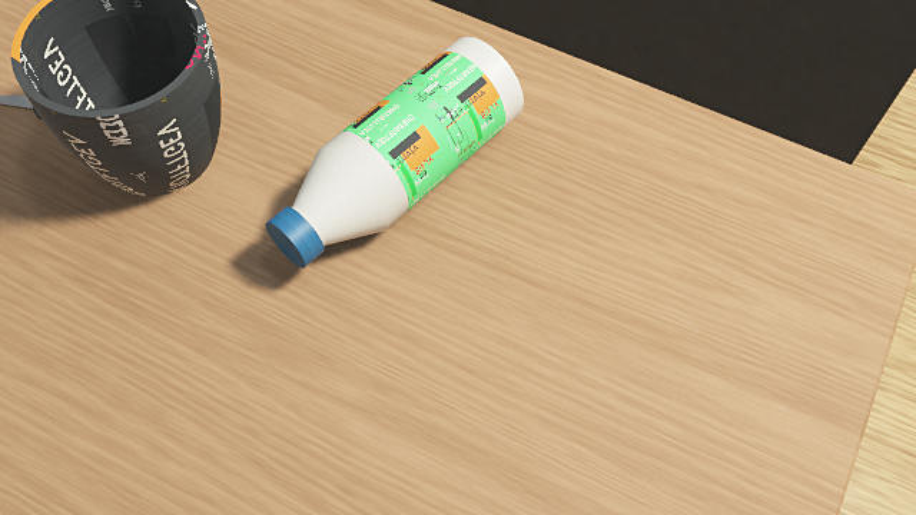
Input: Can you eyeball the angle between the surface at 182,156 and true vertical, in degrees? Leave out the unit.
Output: 10
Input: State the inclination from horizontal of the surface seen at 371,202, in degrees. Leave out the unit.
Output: 58
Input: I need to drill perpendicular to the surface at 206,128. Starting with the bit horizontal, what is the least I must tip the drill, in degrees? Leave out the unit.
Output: 8
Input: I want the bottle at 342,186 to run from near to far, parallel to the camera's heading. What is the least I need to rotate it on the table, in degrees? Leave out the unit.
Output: 42
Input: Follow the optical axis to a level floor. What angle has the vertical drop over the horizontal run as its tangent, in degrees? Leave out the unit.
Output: 61
